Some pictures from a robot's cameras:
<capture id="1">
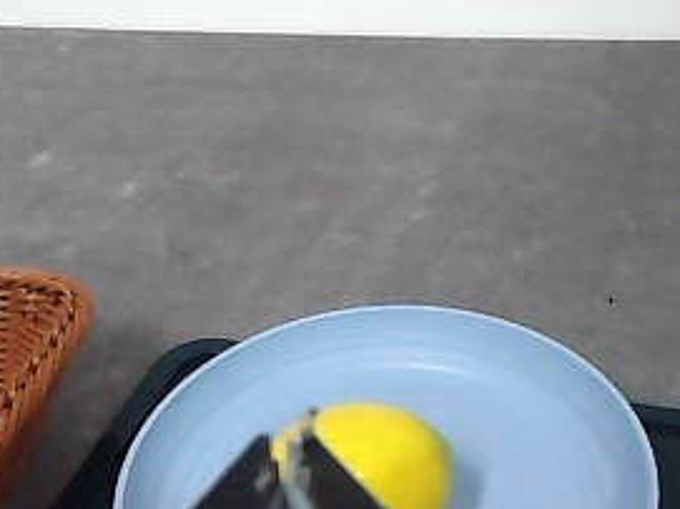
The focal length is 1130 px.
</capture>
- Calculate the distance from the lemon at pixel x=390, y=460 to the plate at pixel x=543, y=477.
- 0.076 m.
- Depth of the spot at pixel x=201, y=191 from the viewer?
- 0.665 m.
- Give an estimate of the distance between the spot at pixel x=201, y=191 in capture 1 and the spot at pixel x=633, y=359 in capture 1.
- 0.277 m.
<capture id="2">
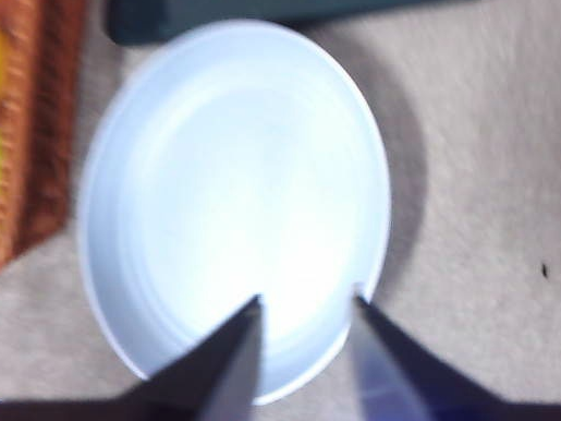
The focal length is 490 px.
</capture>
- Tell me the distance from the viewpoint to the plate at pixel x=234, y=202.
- 0.282 m.
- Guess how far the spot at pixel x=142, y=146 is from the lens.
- 0.323 m.
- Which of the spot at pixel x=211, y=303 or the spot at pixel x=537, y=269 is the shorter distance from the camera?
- The spot at pixel x=537, y=269.
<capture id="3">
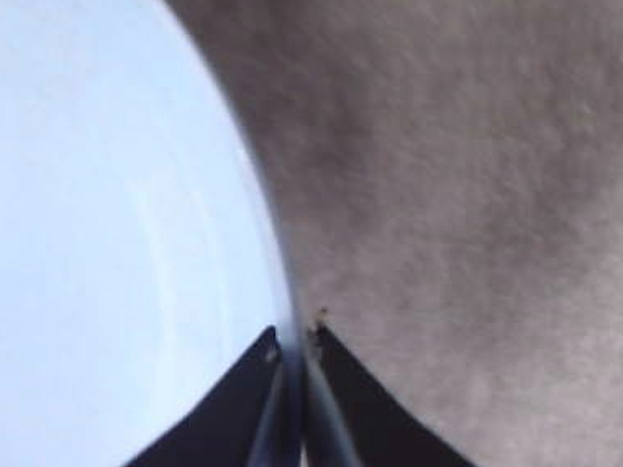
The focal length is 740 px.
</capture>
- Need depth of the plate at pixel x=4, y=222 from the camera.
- 0.176 m.
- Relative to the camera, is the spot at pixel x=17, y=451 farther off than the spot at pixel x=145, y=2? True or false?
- True.
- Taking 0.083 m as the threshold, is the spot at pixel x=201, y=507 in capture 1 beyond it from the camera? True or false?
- True.
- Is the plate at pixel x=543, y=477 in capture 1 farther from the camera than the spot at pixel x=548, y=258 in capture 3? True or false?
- True.
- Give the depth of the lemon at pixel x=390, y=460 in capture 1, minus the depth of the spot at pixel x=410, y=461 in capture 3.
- 0.305 m.
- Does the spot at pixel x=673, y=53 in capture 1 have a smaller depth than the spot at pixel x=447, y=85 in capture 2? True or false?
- False.
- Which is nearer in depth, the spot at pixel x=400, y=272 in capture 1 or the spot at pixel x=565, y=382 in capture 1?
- The spot at pixel x=565, y=382 in capture 1.
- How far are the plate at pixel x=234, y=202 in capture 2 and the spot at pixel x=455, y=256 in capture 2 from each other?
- 0.126 m.
